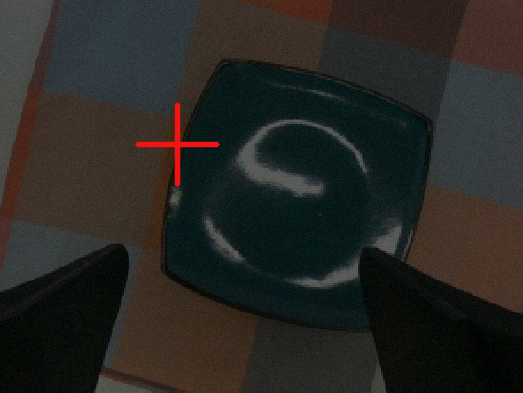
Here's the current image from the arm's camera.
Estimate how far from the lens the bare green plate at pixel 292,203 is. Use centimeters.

29 cm

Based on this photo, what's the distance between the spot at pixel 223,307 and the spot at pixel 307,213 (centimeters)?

10 cm

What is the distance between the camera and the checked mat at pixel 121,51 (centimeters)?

31 cm

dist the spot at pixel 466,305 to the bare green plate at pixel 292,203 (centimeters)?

21 cm

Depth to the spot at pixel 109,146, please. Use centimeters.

31 cm

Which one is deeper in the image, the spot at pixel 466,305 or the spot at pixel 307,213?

the spot at pixel 307,213

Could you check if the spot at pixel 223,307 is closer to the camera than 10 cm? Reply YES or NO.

NO

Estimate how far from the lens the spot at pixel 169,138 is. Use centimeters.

31 cm

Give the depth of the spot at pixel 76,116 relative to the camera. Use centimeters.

31 cm

